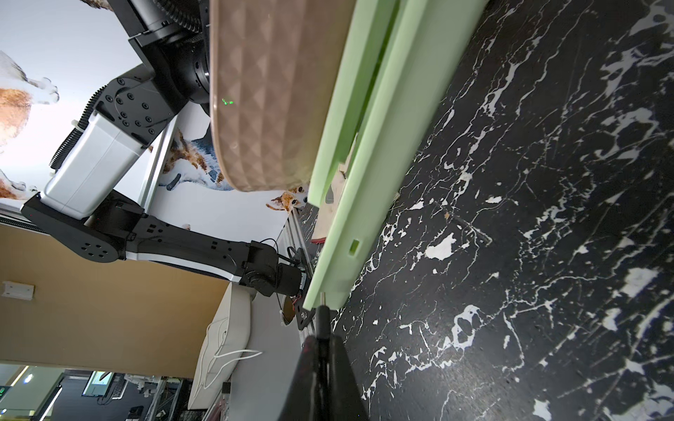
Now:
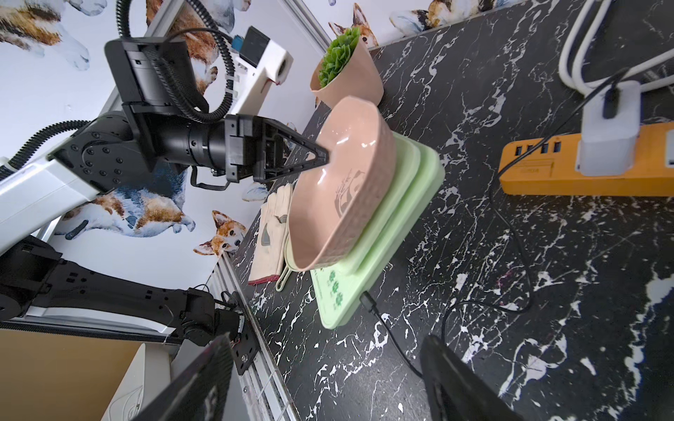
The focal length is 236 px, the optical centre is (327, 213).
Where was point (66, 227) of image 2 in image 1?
[166, 179]
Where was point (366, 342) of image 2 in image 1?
[439, 336]
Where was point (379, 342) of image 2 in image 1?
[459, 342]
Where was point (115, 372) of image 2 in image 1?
[214, 301]
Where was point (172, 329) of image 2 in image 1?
[238, 278]
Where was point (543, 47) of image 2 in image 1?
out of view
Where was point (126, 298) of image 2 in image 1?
[197, 245]
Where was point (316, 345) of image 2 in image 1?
[375, 322]
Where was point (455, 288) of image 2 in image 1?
[621, 293]
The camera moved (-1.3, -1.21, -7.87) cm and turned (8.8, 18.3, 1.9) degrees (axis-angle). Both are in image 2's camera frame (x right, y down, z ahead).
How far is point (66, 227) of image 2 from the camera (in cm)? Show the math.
In image 1: (166, 179)
Lens distortion: small
Corrected for the turn = (166, 179) rotated by (-8.8, -18.3, -1.9) degrees = (21, 219)
Parallax in x = 21 - 66 = -45 px
Pixels from centre = 21 - 327 = -306 px
Depth = (focal length * move right - pixels from centre * move ahead) / parallax = (236 * (-1.3) - (-306) * (-7.87)) / (-45) = (-306.8 - 2408.22) / (-45) = -2715.02 / (-45) = 60.3 cm
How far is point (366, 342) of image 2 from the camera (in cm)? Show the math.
In image 1: (439, 336)
Lens distortion: small, but non-square pixels can throw off triangulation
Estimated depth ~ 33.2 cm
